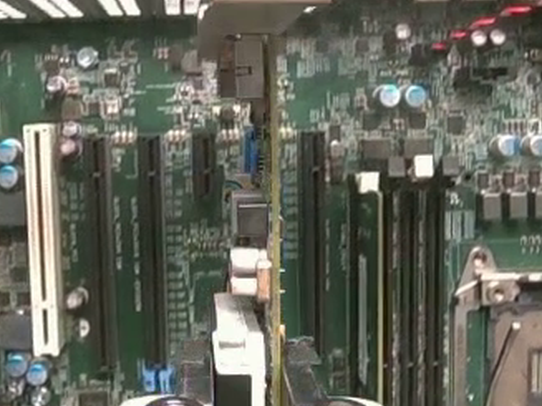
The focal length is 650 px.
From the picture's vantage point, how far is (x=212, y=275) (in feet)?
0.844

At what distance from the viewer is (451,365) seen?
274 mm

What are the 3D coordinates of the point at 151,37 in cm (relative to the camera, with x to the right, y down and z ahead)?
(-4.5, -6.3, 24.2)

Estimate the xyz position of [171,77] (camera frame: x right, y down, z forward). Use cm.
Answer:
(-3.8, -4.8, 24.5)

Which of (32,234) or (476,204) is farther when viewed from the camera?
(476,204)

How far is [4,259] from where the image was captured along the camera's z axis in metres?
0.245

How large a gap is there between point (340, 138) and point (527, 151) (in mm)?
73

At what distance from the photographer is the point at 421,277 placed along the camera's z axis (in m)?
0.265

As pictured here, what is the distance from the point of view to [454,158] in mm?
245

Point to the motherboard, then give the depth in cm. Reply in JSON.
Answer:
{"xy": [473, 103], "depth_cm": 26.2}

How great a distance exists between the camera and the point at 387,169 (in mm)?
244

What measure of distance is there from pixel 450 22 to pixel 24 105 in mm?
166

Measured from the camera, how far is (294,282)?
0.854 feet

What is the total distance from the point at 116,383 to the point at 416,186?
0.139 m

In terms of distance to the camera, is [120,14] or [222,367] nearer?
[222,367]

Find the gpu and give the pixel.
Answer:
[249, 302]

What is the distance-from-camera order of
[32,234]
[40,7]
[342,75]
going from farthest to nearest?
[342,75], [32,234], [40,7]

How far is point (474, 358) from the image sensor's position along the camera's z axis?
0.275m

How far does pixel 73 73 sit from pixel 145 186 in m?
0.051
